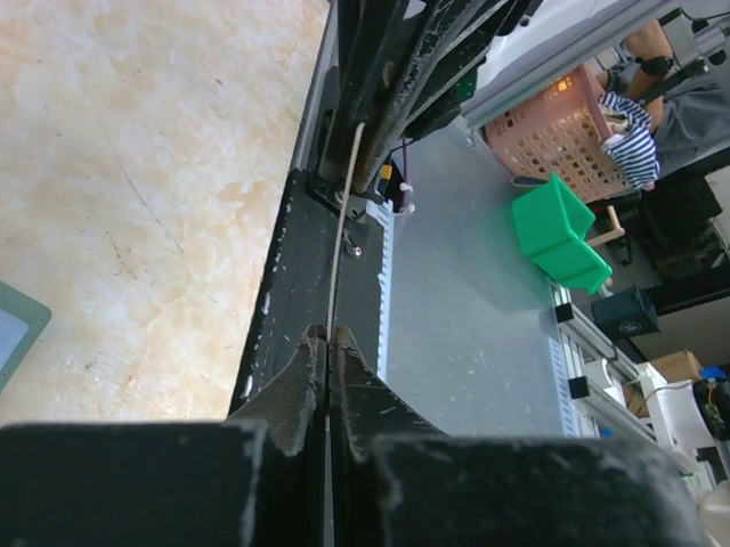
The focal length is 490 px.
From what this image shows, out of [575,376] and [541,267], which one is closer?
[575,376]

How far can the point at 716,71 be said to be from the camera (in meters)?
0.92

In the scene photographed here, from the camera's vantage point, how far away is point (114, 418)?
0.24 metres

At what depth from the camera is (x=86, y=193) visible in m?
0.27

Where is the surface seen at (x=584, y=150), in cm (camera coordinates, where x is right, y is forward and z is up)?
(35.1, 81.7, 19.7)

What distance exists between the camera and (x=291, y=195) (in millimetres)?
416

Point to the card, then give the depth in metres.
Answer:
[354,160], 0.133 metres

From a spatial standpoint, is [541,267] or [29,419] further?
[541,267]

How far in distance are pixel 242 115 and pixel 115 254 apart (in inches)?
7.31

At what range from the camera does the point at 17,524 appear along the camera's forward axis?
0.090 feet

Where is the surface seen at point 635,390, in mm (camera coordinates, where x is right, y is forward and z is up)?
(480, 909, -208)

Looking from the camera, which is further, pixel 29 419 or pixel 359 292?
pixel 359 292

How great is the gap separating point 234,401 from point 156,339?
0.06 meters

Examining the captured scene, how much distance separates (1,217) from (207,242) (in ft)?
0.40

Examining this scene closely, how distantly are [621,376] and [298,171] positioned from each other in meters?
0.73

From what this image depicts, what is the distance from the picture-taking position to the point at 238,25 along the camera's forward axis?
0.45m

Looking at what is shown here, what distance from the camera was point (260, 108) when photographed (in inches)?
16.92

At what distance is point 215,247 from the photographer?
1.091 ft
